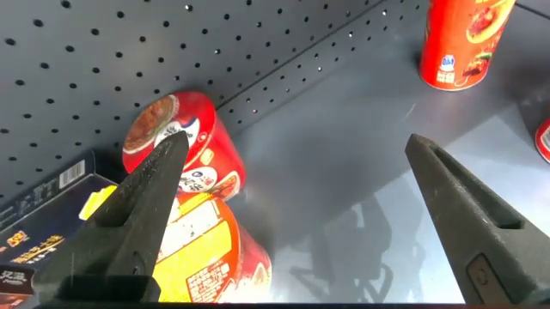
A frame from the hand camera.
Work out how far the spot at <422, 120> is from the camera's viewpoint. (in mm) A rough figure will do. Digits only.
303

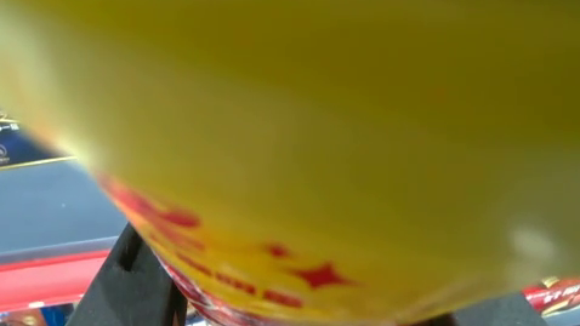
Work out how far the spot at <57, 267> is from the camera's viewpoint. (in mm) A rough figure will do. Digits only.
294

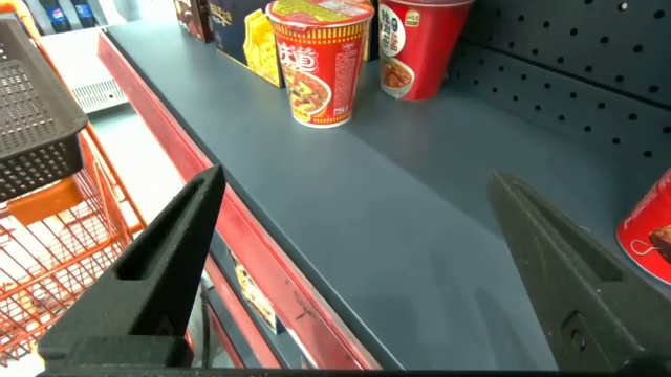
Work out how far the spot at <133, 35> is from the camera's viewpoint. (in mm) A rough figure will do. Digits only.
561

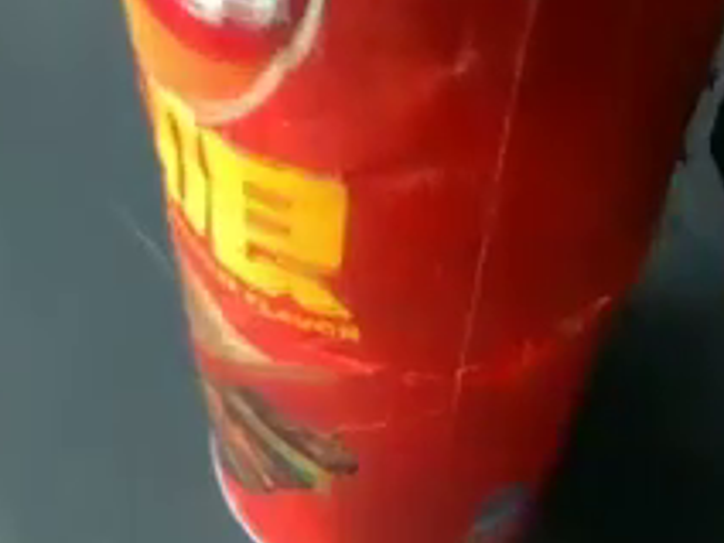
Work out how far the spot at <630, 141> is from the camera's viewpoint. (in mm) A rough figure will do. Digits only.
112

